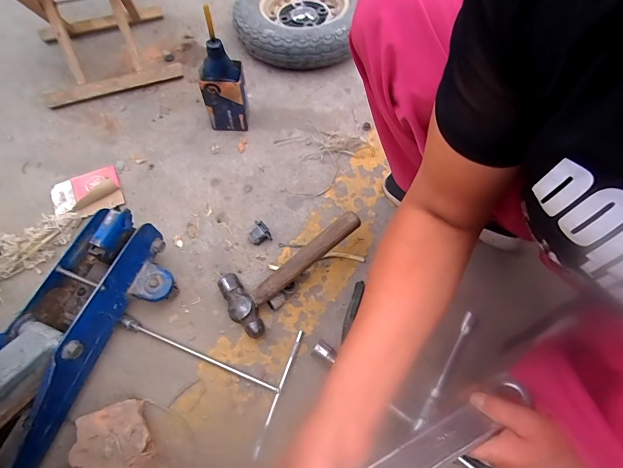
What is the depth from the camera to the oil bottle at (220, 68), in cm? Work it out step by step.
Edge pixels: (206, 4), (222, 130)
Physical size parallel to the image plane ≈ 24.5 cm
Size in pixels = √((222 - 206)² + (130 - 4)²) = 127 px
Focal length ≈ 350 px
Depth = focal length · physical size / size in pixels = 350 · 24.5 / 127 = 67.5 cm
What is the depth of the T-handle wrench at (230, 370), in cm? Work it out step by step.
Edge pixels: (131, 331), (303, 331)
Physical size parallel to the image plane ≈ 26.1 cm
Size in pixels = 303 - 131 = 172 px
Depth = focal length · physical size / size in pixels = 350 · 26.1 / 172 = 53.1 cm
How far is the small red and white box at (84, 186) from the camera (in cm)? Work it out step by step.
Edge pixels: (50, 198), (120, 183)
Physical size parallel to the image plane ≈ 13.5 cm
Size in pixels = √((120 - 50)² + (198 - 183)²) = 72 px
Depth = focal length · physical size / size in pixels = 350 · 13.5 / 72 = 65.6 cm
